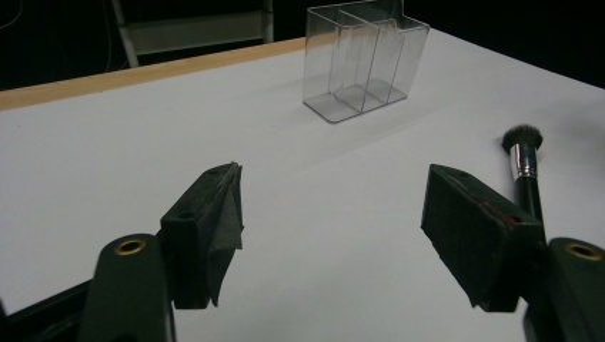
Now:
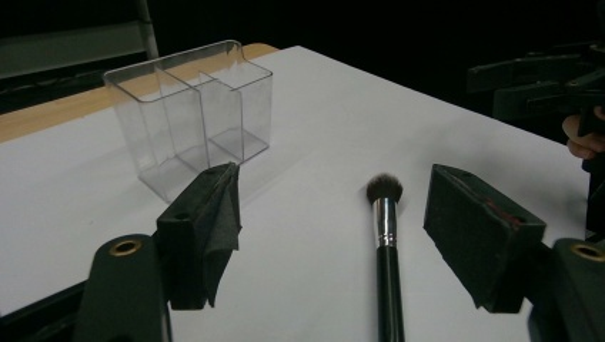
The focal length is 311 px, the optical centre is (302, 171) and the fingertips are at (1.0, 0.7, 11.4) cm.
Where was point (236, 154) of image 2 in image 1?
[380, 98]
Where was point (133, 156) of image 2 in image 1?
[303, 87]
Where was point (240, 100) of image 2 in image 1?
[402, 44]
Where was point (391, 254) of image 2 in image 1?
[533, 182]
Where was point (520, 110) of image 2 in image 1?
out of view
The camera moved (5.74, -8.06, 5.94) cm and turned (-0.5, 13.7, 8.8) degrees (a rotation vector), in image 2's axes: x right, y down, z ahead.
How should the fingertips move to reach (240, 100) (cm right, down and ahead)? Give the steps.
In image 1: (402, 44)
Lens distortion: small
Corrected for the turn = (402, 44) rotated by (0.5, -13.7, -8.8) degrees = (305, 38)
Disparity in x = 305 - 240 = 65 px
Pixels from centre = 305 - 302 = 3 px
Depth = (focal length * move right - pixels from centre * move ahead) / disparity = (311 * 5.74 - 3 * 5.94) / 65 = (1785.14 - 17.82) / 65 = 1767.32 / 65 = 27.2 cm
Right of the camera = (x - centre x) * depth / focal length = (240 - 302) * 27.2 / 311 = -5.4 cm
Down from the camera = (y - centre y) * depth / focal length = (100 - 171) * 27.2 / 311 = -6.2 cm
From the fingertips = (right, down, depth) - fingertips = (-5.4, -6.2, 27.2) - (1.0, 0.7, 11.4) = (-6.4, -6.9, 15.8) cm
Between the fingers? no
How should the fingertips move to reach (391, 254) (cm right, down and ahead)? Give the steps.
In image 1: (533, 182)
Lens distortion: small
Corrected for the turn = (533, 182) rotated by (0.5, -13.7, -8.8) degrees = (433, 152)
Disparity in y = 152 - 254 = -102 px
Pixels from centre = 152 - 171 = -19 px
Depth = (focal length * move down - pixels from centre * move ahead) / disparity = (311 * (-8.06) - (-19) * 5.94) / (-102) = (-2506.66 - (-112.86)) / (-102) = -2393.8 / (-102) = 23.5 cm
Right of the camera = (x - centre x) * depth / focal length = (391 - 302) * 23.5 / 311 = 6.7 cm
Down from the camera = (y - centre y) * depth / focal length = (254 - 171) * 23.5 / 311 = 6.3 cm
From the fingertips = (right, down, depth) - fingertips = (6.7, 6.3, 23.5) - (1.0, 0.7, 11.4) = (5.7, 5.6, 12.1) cm
Between the fingers? no
